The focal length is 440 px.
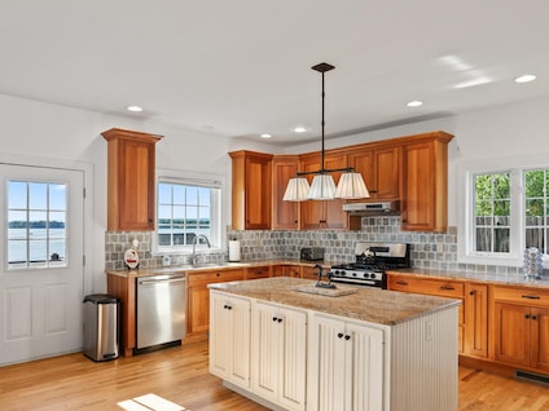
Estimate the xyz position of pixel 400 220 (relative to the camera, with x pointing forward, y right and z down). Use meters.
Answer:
(5.01, 1.45, 0.17)

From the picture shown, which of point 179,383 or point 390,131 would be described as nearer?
point 179,383

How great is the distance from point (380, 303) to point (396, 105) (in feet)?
7.90

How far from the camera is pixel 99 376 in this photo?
3.90 metres

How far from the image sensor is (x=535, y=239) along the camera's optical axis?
4.30 m

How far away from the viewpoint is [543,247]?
4244 millimetres

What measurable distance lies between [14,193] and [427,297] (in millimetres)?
3861

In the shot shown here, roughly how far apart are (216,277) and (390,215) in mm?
2173

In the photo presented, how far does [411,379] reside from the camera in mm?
2526

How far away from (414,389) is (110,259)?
3571 millimetres

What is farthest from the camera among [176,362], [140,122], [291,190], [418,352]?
[140,122]

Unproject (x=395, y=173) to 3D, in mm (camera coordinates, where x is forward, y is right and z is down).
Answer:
(4987, 1376, -356)

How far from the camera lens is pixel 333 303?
2.85 m

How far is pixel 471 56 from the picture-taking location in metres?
3.19

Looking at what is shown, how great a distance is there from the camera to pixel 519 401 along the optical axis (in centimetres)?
335

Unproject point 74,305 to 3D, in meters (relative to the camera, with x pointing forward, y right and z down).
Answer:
(4.60, -2.11, 1.06)

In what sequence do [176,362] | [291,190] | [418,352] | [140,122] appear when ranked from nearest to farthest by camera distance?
1. [418,352]
2. [291,190]
3. [176,362]
4. [140,122]

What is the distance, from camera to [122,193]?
476 centimetres

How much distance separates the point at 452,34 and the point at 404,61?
1.62 feet

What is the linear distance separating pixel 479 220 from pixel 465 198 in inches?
10.9

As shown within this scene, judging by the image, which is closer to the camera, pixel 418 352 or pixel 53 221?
pixel 418 352

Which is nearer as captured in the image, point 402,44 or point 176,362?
point 402,44

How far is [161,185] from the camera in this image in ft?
17.7
